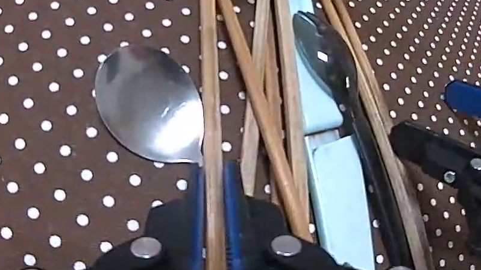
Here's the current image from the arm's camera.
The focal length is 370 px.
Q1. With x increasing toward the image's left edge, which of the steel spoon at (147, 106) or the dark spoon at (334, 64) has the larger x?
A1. the steel spoon

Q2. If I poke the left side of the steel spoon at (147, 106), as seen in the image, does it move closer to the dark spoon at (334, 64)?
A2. yes

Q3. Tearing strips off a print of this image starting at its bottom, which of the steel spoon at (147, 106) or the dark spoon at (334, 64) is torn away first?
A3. the steel spoon

